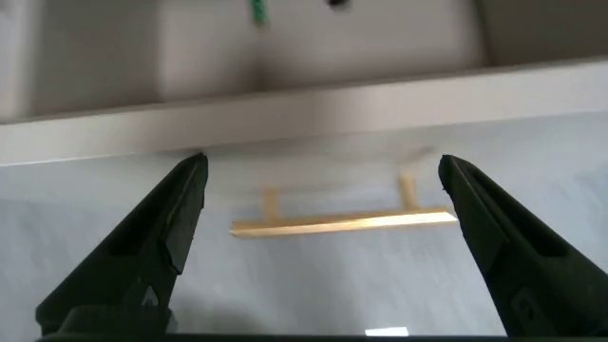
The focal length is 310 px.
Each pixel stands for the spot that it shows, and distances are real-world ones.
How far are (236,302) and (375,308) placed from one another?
0.130 meters

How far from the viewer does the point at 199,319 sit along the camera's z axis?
297mm

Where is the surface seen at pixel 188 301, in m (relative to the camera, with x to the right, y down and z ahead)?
(-0.109, 0.126, 0.300)

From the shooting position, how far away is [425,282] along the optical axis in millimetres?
282

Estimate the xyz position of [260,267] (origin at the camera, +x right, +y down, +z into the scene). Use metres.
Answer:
(-0.039, 0.091, 0.296)

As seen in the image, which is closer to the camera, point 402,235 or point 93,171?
point 93,171

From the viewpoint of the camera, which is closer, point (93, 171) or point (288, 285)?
point (93, 171)

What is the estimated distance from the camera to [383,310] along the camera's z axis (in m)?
0.283

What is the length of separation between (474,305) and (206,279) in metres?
0.247

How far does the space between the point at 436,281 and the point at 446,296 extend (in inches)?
0.61

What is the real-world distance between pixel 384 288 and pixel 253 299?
12.2 centimetres

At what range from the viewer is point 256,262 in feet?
0.974

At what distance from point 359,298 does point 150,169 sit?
0.731ft

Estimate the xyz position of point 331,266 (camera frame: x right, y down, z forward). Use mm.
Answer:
(27, 89, 290)

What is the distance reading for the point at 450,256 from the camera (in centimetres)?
28.3

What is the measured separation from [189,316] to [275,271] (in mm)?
94

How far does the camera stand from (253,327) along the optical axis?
0.293 meters

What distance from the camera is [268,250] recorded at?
297 millimetres

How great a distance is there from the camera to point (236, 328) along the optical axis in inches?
11.64

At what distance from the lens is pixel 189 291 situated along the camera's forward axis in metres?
0.300
